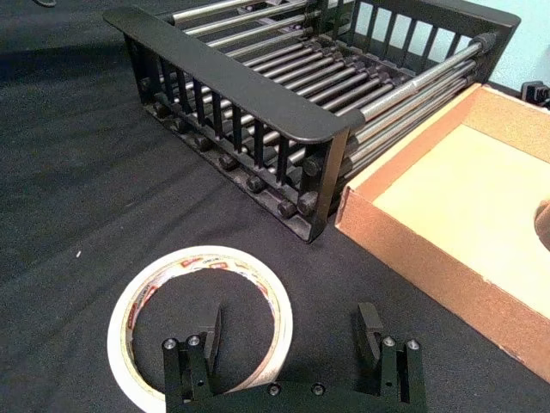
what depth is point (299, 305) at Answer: 19.2 cm from the camera.
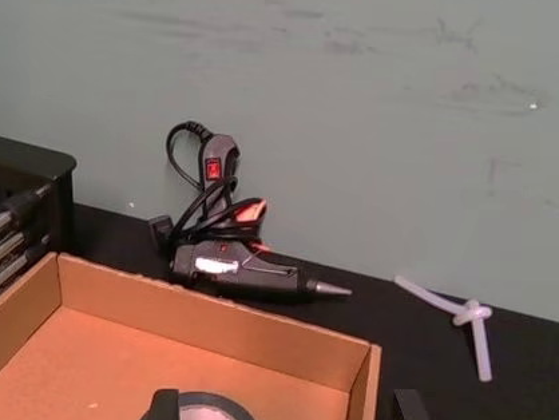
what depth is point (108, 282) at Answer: 30.9 cm from the camera.
